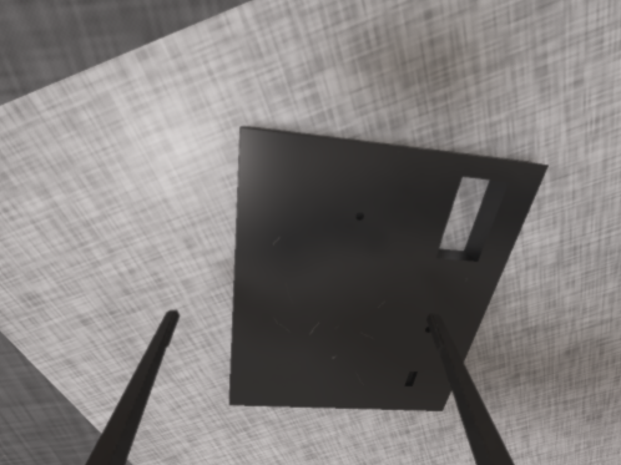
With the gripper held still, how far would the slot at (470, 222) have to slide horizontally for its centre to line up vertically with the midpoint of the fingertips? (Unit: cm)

approximately 9.3cm

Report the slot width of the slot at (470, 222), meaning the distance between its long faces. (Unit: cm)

approximately 2.4cm

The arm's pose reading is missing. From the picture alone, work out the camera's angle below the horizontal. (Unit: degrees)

approximately 66 deg

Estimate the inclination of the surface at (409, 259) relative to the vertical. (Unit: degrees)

approximately 90 deg

